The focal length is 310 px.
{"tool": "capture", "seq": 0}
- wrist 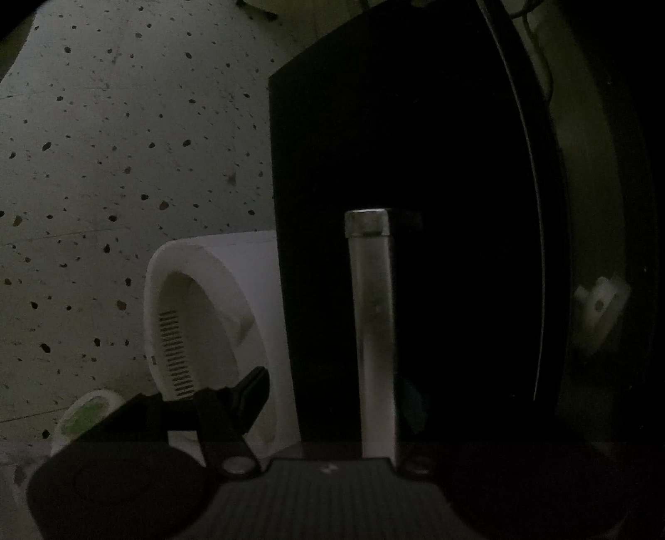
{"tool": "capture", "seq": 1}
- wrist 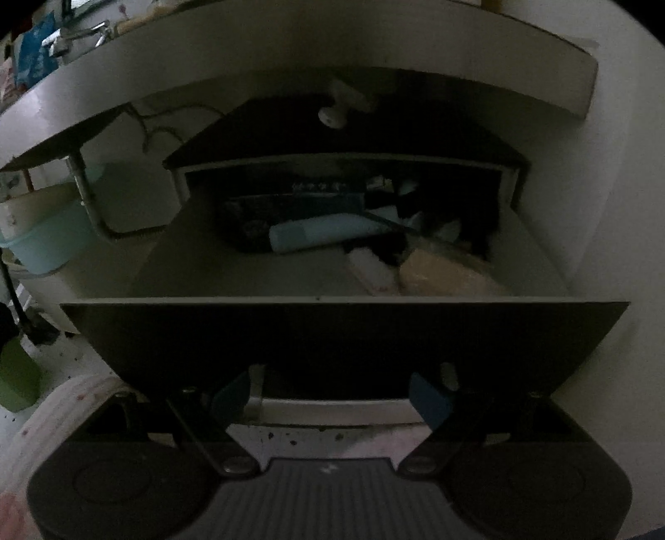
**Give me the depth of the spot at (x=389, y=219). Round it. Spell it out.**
Thirty-one centimetres

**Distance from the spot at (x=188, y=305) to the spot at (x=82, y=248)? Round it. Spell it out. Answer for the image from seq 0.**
Twenty-seven centimetres

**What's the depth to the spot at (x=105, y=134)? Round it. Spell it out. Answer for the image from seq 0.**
Forty-one centimetres

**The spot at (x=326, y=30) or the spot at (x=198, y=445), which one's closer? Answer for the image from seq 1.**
The spot at (x=198, y=445)

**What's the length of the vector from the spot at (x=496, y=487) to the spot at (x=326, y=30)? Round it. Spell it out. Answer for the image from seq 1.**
Eighteen centimetres

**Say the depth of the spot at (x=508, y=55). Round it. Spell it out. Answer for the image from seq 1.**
Eleven centimetres

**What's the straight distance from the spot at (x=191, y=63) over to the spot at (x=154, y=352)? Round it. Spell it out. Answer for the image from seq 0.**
Sixty-one centimetres

